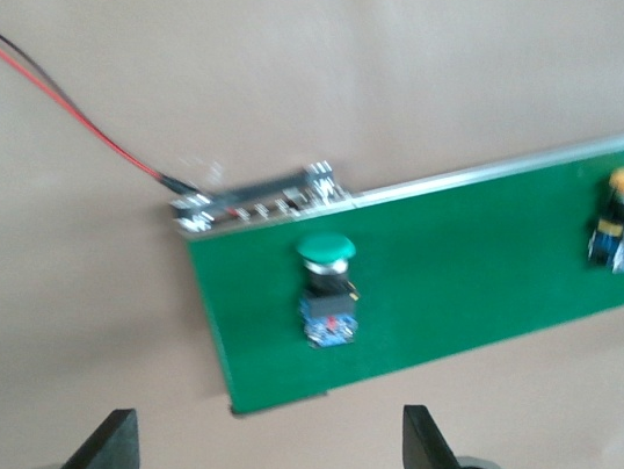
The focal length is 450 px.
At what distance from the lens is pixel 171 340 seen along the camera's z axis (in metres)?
0.40

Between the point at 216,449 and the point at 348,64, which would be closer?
the point at 348,64

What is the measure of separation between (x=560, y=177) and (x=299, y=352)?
0.25 m

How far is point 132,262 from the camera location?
37.7 centimetres

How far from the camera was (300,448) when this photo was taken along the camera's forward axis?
46.2 cm

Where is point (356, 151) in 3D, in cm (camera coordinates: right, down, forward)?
(3.9, -7.2, 39.4)

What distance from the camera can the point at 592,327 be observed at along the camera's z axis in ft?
1.66

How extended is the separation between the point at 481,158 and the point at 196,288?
0.29 meters

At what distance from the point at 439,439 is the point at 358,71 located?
12.50 inches

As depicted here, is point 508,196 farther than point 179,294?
No

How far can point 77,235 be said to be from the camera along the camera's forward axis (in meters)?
0.36

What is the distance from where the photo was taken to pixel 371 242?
343 millimetres

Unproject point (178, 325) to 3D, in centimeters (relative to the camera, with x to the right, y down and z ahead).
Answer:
(-12.1, 8.2, 39.9)

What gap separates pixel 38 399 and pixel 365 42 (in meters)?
0.42

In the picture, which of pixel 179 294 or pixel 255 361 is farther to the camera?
pixel 179 294

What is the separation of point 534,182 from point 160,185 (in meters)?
0.30

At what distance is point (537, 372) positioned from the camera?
505 mm

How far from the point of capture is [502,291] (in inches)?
14.88

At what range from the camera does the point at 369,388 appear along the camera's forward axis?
0.46 metres

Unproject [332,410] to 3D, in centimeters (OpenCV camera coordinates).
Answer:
(2.1, 18.1, 45.8)

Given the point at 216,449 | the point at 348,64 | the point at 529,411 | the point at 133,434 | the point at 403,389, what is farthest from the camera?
the point at 529,411

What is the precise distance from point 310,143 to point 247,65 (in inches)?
3.13

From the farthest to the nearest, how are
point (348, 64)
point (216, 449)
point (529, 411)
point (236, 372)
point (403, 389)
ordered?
point (529, 411) > point (403, 389) > point (216, 449) > point (348, 64) > point (236, 372)
